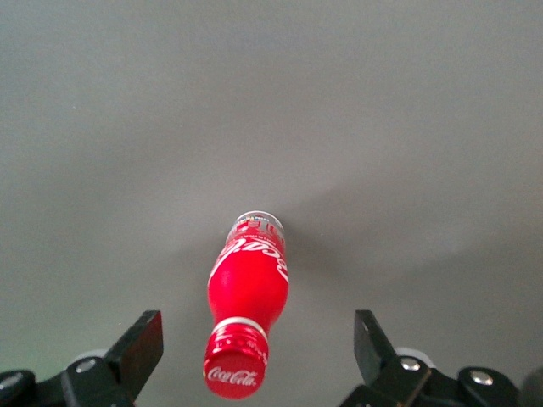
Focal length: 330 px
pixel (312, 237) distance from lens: 0.322 m
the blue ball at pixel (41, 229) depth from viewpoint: No blue ball in view
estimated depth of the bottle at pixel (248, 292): 0.169 m
